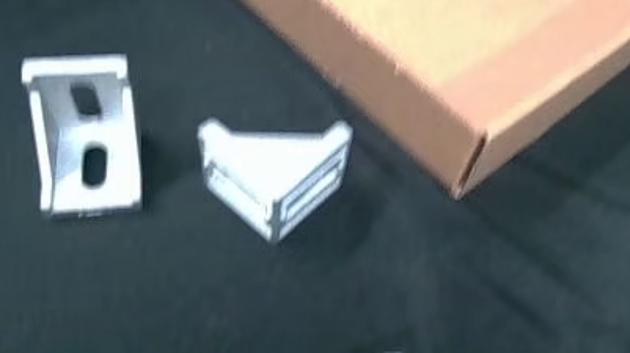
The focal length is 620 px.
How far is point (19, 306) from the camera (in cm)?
20.9
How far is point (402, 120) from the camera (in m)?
0.259
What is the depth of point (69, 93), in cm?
22.6
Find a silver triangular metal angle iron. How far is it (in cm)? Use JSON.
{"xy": [272, 178], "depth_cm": 21.2}
